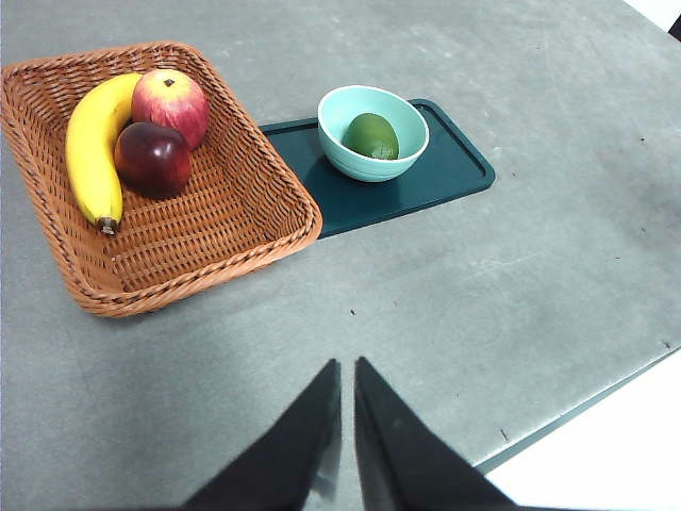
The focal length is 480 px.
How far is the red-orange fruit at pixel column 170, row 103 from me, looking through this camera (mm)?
approx. 431 millimetres

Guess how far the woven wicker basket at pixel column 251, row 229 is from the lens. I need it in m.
approx. 0.449 metres

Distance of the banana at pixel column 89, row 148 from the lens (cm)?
approx. 40.9 centimetres

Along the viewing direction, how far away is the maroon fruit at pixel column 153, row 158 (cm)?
approx. 40.5 centimetres

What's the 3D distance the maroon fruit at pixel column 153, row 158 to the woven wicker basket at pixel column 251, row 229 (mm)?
approx. 102 millimetres

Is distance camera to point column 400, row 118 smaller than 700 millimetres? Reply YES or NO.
YES

